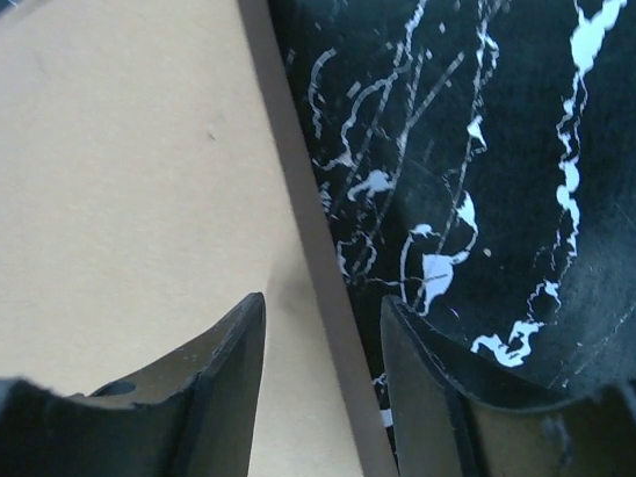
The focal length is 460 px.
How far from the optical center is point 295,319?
0.16 meters

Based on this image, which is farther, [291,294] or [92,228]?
[92,228]

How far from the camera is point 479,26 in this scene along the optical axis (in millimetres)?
185

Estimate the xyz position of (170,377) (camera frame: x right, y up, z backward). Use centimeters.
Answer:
(-2.6, -2.5, -8.1)

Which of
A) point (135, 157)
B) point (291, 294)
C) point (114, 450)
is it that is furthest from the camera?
point (135, 157)

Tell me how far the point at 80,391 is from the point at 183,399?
0.16 m

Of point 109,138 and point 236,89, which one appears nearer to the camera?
point 236,89

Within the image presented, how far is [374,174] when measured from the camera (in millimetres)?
205

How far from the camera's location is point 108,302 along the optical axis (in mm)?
187

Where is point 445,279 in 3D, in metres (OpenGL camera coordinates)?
(0.055, -0.018, -0.195)

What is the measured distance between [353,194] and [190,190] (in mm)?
75

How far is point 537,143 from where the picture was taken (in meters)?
0.18

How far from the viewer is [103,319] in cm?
18.9

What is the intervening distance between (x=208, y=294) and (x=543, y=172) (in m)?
0.14

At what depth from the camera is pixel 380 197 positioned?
20.5 cm

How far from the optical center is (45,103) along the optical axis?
0.635 feet

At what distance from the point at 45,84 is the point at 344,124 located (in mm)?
128

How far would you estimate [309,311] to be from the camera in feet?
0.51

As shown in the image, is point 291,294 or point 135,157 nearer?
point 291,294

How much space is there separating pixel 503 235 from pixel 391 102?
7.5 centimetres

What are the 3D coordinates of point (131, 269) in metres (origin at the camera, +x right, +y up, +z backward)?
(-0.074, -0.013, -0.182)

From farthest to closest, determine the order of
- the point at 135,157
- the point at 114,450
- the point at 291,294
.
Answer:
the point at 135,157
the point at 291,294
the point at 114,450

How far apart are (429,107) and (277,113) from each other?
0.223 feet
